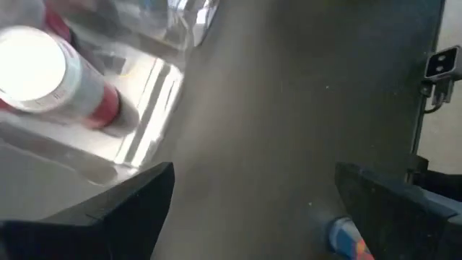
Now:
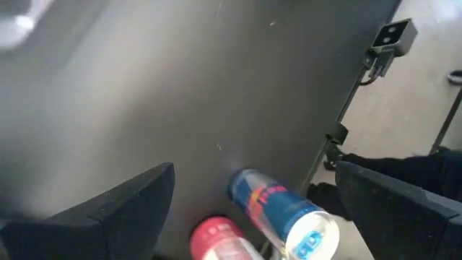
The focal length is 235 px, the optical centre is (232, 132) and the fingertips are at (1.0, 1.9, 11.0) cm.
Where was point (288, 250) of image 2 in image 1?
out of view
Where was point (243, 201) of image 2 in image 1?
[348, 252]
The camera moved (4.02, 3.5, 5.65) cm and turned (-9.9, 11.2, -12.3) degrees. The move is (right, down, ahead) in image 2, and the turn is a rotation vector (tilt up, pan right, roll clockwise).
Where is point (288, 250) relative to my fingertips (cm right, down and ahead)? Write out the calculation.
In image 1: out of view, so can't triangulate
Estimated depth ≈ 17.9 cm
Right of the camera = (x - centre x) · depth / focal length = (288 - 232) · 17.9 / 235 = 4.3 cm
Down from the camera = (y - centre y) · depth / focal length = (250 - 132) · 17.9 / 235 = 9.0 cm
From the fingertips = (right, down, depth) - fingertips = (4.3, 9.0, 17.9) - (1.0, 1.9, 11.0) = (3.3, 7.1, 6.9) cm
Between the fingers? no
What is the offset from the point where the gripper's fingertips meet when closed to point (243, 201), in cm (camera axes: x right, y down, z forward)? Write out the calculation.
In image 1: (348, 252)
Lens distortion: small
With the camera's turn undone = (348, 252) rotated by (9.9, -11.2, 12.3) degrees = (270, 213)
Disparity in x = 270 - 243 = 27 px
Pixels from centre = 270 - 232 = 38 px
Depth = (focal length · move right - pixels from centre · move ahead) / disparity = (235 · 4.02 - 38 · 5.65) / 27 = (944.7 - 214.7) / 27 = 730 / 27 = 27.0 cm
Right of the camera = (x - centre x) · depth / focal length = (243 - 232) · 27.0 / 235 = 1.3 cm
Down from the camera = (y - centre y) · depth / focal length = (201 - 132) · 27.0 / 235 = 7.9 cm
From the fingertips = (right, down, depth) - fingertips = (1.3, 7.9, 27.0) - (1.0, 1.9, 11.0) = (0.3, 6.0, 16.0) cm
Between the fingers? no
